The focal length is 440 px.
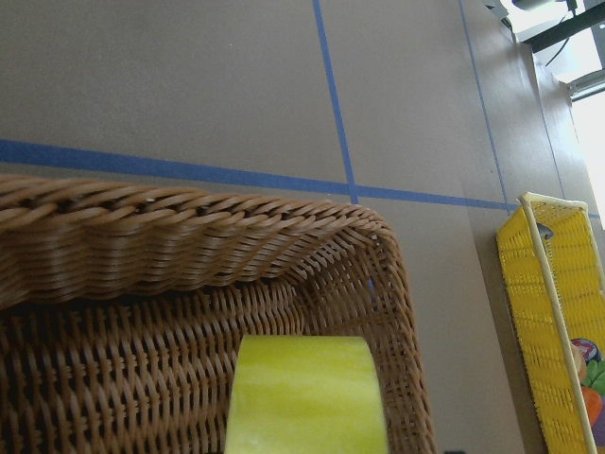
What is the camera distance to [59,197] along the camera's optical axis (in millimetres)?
138

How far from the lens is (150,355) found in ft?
0.66

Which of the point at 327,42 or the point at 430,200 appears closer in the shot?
the point at 327,42

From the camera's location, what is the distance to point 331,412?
16.7 cm

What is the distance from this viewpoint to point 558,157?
3.317 ft

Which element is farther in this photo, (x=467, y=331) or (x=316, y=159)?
(x=467, y=331)

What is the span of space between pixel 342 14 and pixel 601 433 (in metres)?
0.66

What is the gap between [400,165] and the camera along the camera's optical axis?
17.44 inches

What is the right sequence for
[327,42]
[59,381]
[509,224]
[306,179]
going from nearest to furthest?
[59,381] → [306,179] → [327,42] → [509,224]

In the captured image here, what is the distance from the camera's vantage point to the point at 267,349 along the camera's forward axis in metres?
0.19

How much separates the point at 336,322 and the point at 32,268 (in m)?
0.17

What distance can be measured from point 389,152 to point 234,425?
327 mm

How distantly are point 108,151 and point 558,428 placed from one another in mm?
569

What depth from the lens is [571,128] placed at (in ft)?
4.04

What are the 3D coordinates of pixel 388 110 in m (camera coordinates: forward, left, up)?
(0.449, -0.089, 0.121)

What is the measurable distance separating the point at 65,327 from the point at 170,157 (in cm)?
10.7

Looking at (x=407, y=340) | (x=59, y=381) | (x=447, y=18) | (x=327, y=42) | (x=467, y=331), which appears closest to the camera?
(x=59, y=381)

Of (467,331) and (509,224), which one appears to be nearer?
(467,331)

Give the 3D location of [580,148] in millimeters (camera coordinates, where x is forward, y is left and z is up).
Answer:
(1266, -805, 231)

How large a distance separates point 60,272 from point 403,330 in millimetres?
183

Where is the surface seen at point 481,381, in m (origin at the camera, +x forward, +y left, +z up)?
(0.471, -0.192, -0.164)

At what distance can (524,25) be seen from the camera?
3.303 feet

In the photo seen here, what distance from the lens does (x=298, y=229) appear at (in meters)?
0.22
